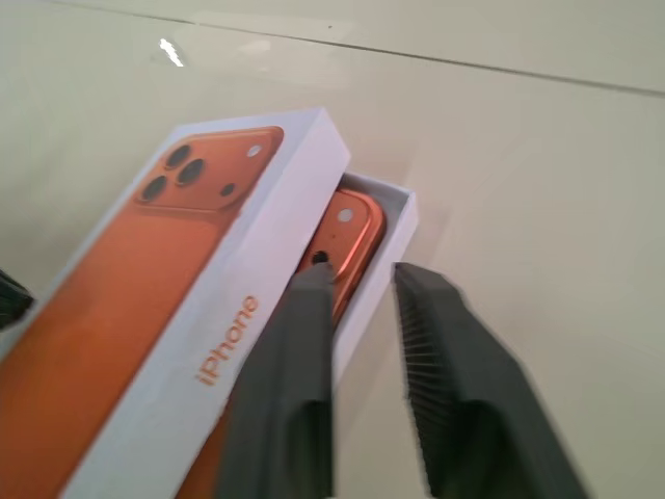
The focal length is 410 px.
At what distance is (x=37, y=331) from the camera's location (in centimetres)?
15.2

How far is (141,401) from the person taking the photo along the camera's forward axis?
0.358ft

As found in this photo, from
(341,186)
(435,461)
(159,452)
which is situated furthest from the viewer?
(341,186)

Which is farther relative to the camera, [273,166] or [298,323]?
[273,166]

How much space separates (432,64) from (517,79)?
4.8cm

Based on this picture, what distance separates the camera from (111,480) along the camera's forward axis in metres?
0.102

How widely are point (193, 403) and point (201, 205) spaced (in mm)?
72

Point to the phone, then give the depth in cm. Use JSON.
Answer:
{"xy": [348, 241], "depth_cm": 14.5}

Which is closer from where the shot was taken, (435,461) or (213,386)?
(435,461)

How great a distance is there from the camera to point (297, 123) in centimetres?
15.3

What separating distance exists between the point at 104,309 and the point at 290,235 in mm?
68

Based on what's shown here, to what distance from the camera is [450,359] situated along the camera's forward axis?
0.210 feet

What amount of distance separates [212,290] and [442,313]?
0.240 ft

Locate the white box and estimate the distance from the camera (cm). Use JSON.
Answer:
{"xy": [404, 212], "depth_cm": 15.4}

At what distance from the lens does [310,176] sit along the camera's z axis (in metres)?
0.147

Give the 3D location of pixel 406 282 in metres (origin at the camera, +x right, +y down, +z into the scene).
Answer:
(0.016, 0.007, 0.084)

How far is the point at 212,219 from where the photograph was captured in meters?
0.144

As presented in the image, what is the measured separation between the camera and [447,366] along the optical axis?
0.064 m

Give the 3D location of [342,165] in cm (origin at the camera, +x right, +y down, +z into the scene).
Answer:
(0.6, -3.2, 16.0)
